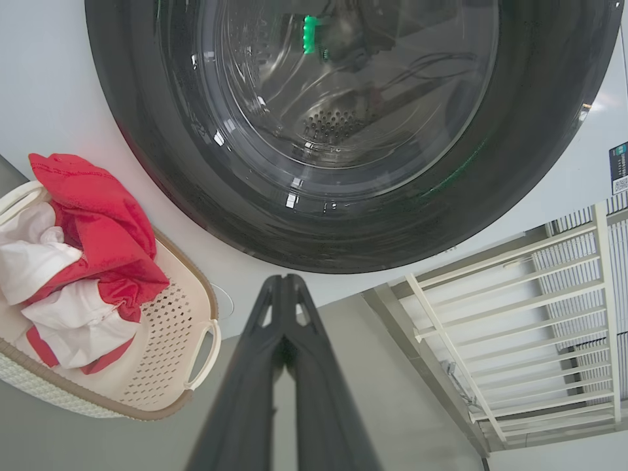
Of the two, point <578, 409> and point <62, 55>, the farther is point <578, 409>.
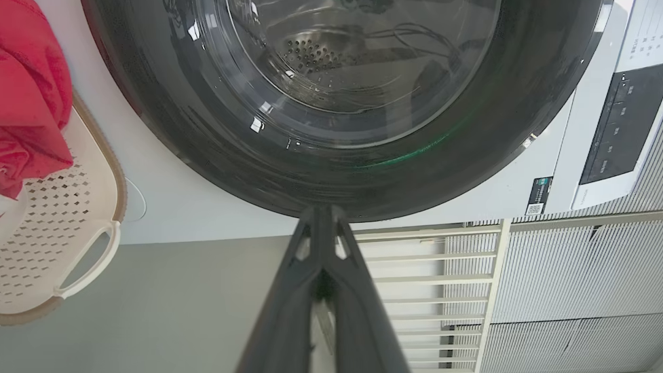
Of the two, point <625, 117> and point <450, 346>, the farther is point <450, 346>.
